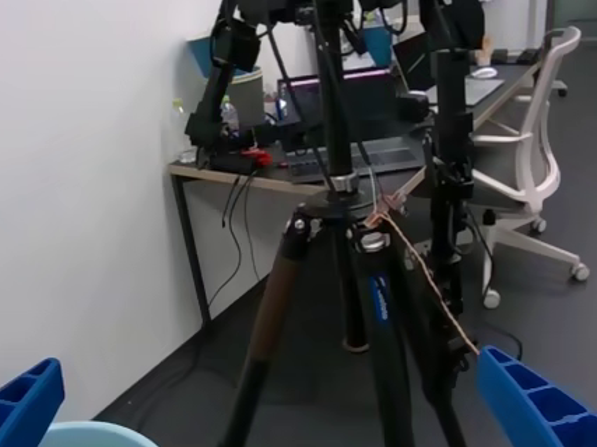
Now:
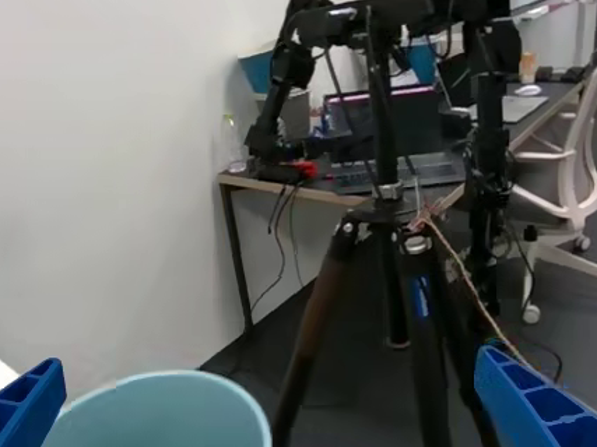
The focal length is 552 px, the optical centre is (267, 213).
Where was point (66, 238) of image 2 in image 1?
[2, 238]
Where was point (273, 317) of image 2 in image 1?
[231, 312]
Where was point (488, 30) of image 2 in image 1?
[447, 1]
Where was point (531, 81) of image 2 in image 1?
[488, 64]
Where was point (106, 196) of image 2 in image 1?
[46, 191]
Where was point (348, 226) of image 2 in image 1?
[300, 223]
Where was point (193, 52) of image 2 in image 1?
[137, 35]
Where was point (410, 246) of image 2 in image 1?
[366, 243]
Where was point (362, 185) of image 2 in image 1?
[316, 173]
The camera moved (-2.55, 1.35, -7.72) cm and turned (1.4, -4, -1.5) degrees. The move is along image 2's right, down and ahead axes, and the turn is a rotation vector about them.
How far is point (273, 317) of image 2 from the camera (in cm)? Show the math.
Match in image 1: (231, 312)
Lens distortion: small
Without the rotation = (231, 312) rotated by (-1.4, 4, 1.5) degrees = (267, 325)
Parallax in y = 325 - 317 = 8 px, too small to triangulate
Depth ≈ 224.7 cm
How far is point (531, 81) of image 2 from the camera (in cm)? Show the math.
Match in image 1: (488, 64)
Lens distortion: small
Without the rotation = (488, 64) rotated by (-1.4, 4, 1.5) degrees = (536, 80)
Parallax in x = 536 - 531 = 5 px, too small to triangulate
Depth ≈ 243.9 cm
